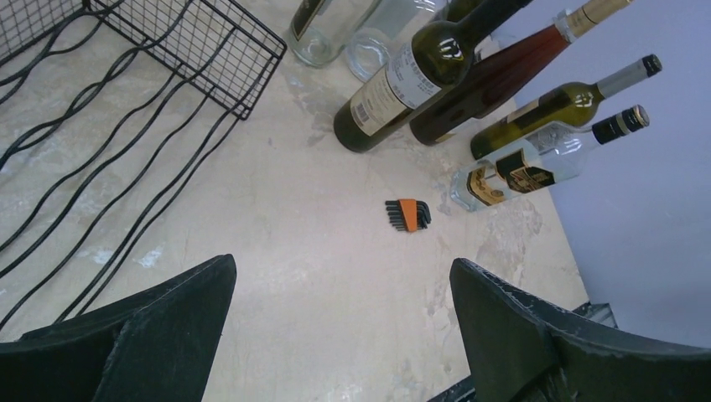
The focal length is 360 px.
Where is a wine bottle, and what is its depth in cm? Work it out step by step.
Location: (425, 69)
Edges: (407, 42), (452, 87)
Span in the image = √((452 - 407)² + (87 - 42)²) = 64 px
True span ≈ 6.9 cm
Distance from the camera = focal length × true span / span in the image = 360 × 6.9 / 64 = 38.8 cm
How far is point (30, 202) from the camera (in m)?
0.309
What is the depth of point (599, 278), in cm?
78.6
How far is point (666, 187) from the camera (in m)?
0.678
